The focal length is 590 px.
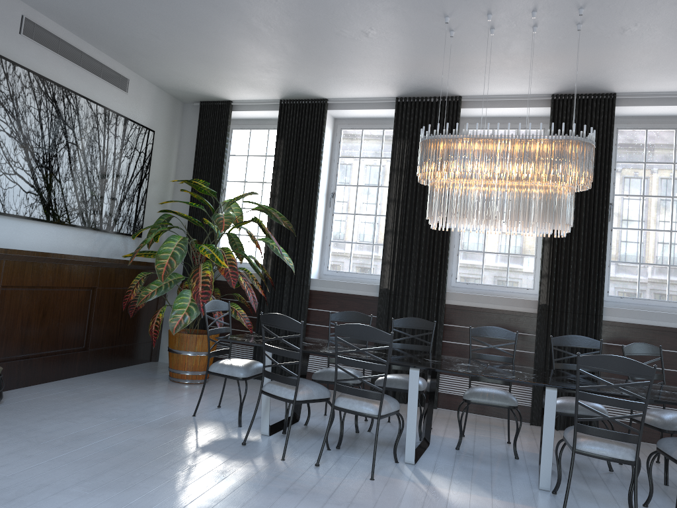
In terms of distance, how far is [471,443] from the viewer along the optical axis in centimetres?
480

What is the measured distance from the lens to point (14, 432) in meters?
3.94

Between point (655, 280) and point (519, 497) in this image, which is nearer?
point (519, 497)

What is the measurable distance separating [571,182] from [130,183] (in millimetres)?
4684

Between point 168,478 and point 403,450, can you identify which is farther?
point 403,450

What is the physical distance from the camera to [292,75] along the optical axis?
614cm

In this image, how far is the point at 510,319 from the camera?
234 inches

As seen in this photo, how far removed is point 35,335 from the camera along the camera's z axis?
540 centimetres

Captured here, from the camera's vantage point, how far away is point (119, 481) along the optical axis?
3.24 meters

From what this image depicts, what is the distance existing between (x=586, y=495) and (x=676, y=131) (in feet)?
12.8

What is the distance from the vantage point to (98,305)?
617 cm

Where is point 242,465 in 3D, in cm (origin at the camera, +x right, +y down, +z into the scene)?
(-61, 149, 372)

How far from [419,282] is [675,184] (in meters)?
2.74

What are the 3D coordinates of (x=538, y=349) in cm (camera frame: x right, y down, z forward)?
(197, 117, 576)

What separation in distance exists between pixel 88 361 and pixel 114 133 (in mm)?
2398

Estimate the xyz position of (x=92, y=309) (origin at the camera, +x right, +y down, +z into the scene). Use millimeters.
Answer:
(-2565, 822, 6117)

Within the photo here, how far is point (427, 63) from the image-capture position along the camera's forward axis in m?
5.48

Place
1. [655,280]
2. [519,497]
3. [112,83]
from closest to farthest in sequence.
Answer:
1. [519,497]
2. [655,280]
3. [112,83]

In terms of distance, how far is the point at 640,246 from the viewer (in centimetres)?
592

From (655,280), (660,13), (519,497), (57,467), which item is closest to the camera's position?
(57,467)

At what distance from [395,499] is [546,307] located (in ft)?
10.0

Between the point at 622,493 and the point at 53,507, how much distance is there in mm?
3458

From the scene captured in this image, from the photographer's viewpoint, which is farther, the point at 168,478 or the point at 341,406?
the point at 341,406
